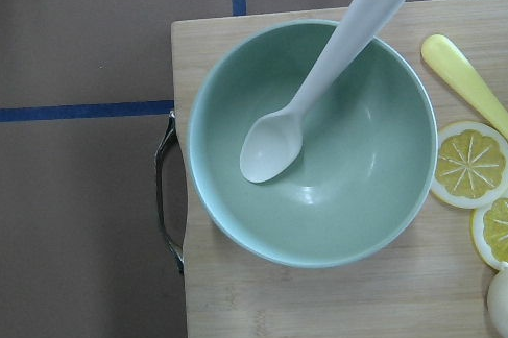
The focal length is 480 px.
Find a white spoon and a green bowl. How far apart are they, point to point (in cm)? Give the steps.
White spoon: at (272, 143), depth ≈ 30.4 cm
Green bowl: at (354, 189), depth ≈ 30.3 cm
Offset across the image ≈ 5.9 cm
Depth offset = 30.4 - 30.3 = 0.1 cm
Total distance = sqrt(offset across the image^2 + depth offset^2) = sqrt(5.9^2 + 0.1^2) = 5.9 cm
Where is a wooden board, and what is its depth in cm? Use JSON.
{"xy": [411, 298], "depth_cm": 33.2}
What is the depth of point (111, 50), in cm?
36.3
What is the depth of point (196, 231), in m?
0.340
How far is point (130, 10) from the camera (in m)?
0.363
